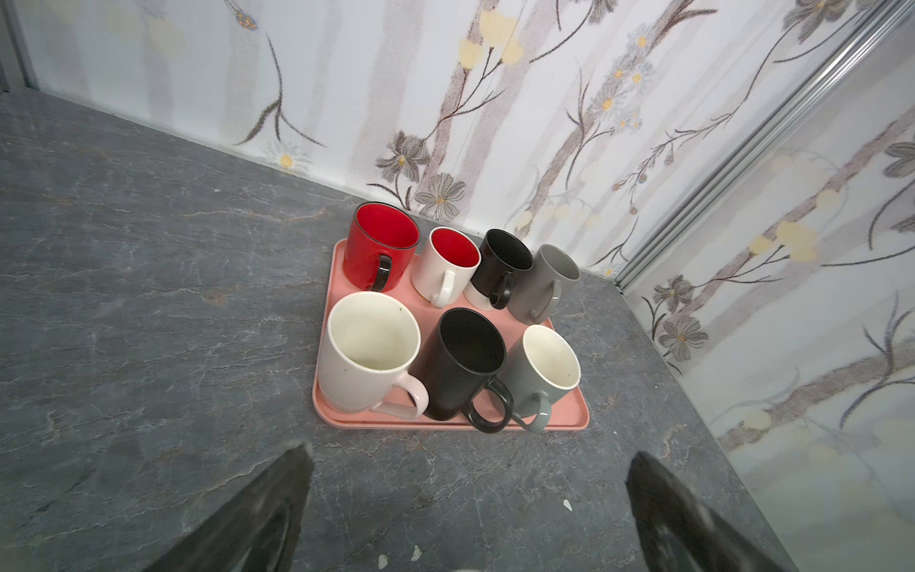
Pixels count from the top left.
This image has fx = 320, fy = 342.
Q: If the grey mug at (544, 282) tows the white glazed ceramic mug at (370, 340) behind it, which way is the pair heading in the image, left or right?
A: right
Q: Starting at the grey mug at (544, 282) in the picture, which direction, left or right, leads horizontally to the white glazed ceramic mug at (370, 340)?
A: left
